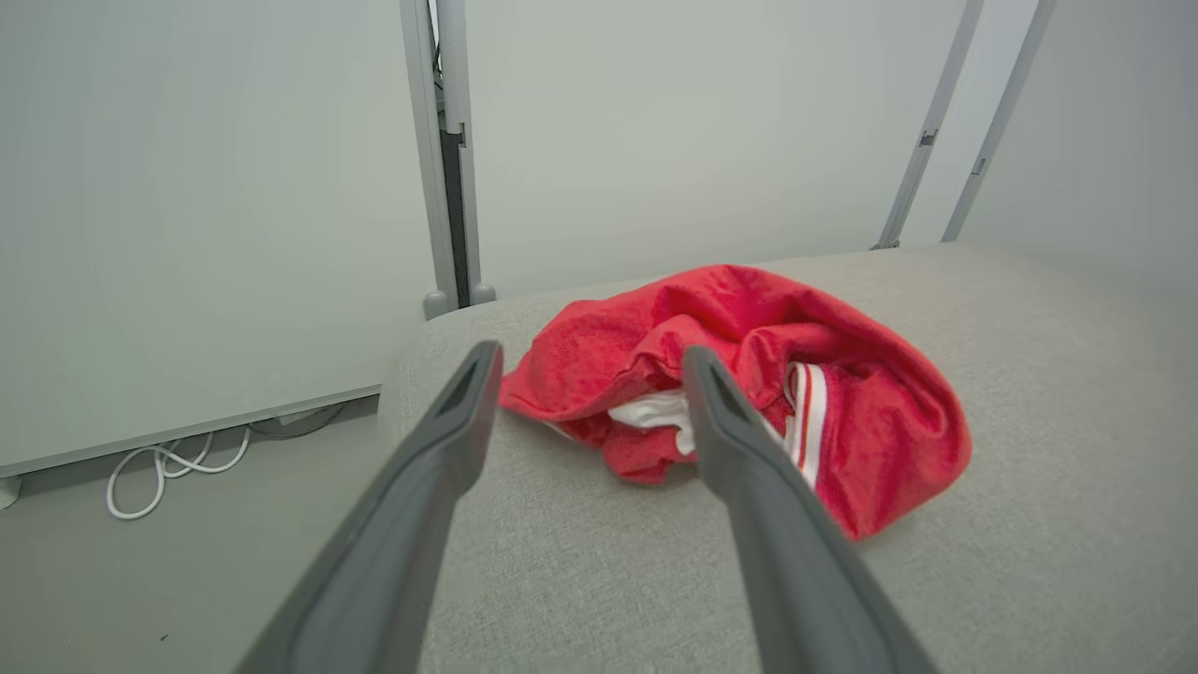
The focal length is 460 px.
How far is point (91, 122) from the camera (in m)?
0.472
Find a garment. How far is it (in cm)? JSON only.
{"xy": [850, 394], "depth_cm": 26.1}
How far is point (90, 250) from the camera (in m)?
0.527
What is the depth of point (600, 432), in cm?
29.6
